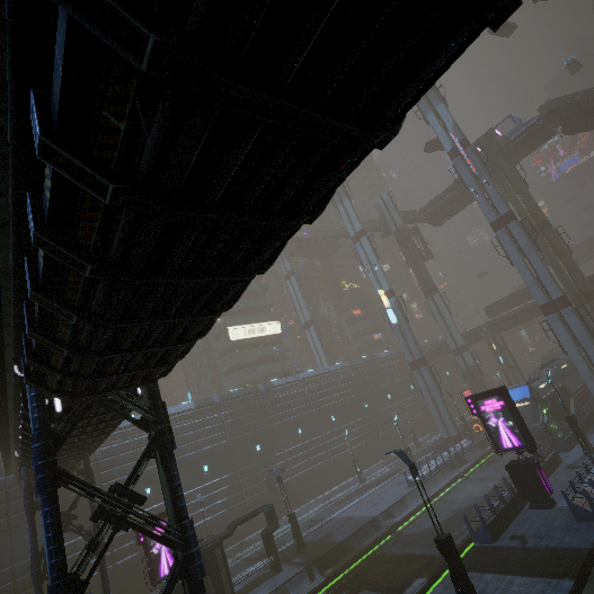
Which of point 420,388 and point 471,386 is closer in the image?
point 420,388

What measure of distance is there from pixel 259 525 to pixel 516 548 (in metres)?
27.1

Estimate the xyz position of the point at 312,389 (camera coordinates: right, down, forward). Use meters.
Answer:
(2.11, 12.14, 46.85)

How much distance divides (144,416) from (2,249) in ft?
17.8

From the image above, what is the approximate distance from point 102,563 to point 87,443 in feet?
26.9

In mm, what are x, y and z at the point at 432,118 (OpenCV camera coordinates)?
(14669, -19200, 39252)

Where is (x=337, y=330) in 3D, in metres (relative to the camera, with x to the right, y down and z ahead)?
(8.07, 6.76, 70.84)

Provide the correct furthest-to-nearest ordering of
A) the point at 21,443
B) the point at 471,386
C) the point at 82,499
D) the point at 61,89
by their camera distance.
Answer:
the point at 471,386 → the point at 82,499 → the point at 21,443 → the point at 61,89

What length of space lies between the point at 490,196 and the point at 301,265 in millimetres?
44564

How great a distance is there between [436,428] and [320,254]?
39067mm

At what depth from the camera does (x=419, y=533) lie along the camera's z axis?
912 inches

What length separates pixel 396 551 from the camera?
71.7 feet

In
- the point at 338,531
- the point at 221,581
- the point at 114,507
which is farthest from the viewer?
the point at 338,531

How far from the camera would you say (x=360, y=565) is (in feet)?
70.8

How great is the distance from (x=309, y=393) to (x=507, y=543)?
103 feet

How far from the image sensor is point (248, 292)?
64.5 meters

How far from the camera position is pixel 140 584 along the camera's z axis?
28550mm

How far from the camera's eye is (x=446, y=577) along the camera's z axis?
1495cm

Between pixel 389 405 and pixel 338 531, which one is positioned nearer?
pixel 338 531

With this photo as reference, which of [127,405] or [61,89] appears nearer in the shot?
[61,89]

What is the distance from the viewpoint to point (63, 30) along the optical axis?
2540 millimetres

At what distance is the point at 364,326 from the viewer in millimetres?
73847

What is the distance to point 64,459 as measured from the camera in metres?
15.9
